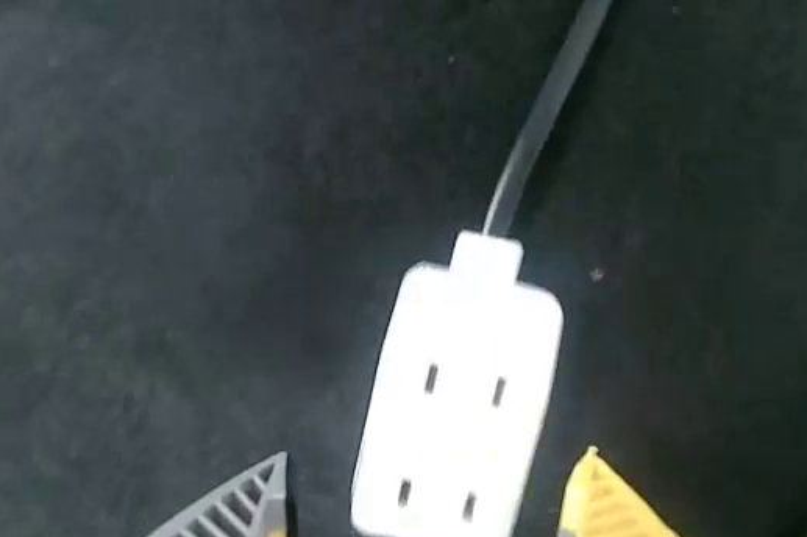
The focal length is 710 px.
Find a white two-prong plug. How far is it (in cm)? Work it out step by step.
Location: (467, 359)
Opposite edges: (377, 374), (545, 411)
Size in the image = sqrt((545 - 377)**2 + (411 - 374)**2) = 172 px
Real size ~ 3.0 cm
Depth = focal length * real size / size in the image = 710 * 3.0 / 172 = 12.4 cm
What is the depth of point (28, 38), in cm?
13.0
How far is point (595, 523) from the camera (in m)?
0.100
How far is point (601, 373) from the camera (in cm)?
13.8
